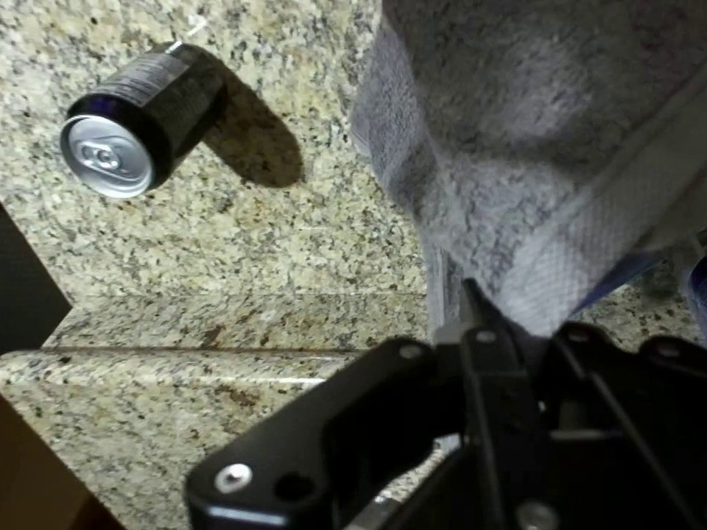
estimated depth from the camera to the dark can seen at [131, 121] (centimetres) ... 31.2
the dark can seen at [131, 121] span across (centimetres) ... 6.7
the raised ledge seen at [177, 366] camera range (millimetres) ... 475
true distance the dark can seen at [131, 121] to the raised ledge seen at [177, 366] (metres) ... 0.240
